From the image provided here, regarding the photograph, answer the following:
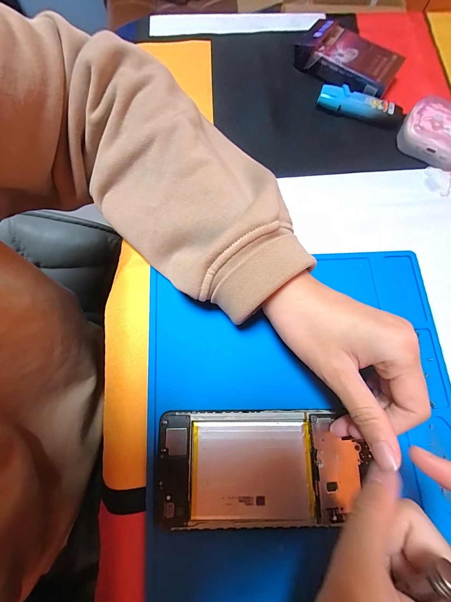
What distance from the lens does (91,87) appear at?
0.19 meters

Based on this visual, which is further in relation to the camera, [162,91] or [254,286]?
[162,91]

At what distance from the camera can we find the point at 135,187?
0.678 ft

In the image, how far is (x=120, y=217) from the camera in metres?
0.21

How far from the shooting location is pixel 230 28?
0.31 meters

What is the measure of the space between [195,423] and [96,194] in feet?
0.65

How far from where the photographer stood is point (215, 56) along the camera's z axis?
0.995 feet

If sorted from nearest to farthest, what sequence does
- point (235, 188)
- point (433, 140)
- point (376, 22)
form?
point (235, 188) → point (433, 140) → point (376, 22)

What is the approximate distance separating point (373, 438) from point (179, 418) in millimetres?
121

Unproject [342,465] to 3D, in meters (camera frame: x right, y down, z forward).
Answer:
(0.079, 0.112, 0.182)

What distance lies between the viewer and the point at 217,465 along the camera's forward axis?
0.18 meters

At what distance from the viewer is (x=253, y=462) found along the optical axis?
18.3 cm

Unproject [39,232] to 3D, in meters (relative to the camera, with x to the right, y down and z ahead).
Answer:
(-0.287, -0.105, 0.413)

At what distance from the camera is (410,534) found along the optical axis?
0.419 feet

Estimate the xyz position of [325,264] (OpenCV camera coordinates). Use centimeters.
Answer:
(8.6, -3.2, 23.1)

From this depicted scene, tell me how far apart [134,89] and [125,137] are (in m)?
0.04

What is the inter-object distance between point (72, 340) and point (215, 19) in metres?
0.40

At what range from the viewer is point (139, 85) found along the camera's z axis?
0.20 m

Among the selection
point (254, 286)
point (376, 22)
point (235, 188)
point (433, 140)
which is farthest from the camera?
point (376, 22)

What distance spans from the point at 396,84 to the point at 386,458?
36.3cm

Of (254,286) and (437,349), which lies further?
(437,349)

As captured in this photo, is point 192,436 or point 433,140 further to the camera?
point 433,140

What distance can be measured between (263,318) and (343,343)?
68 millimetres
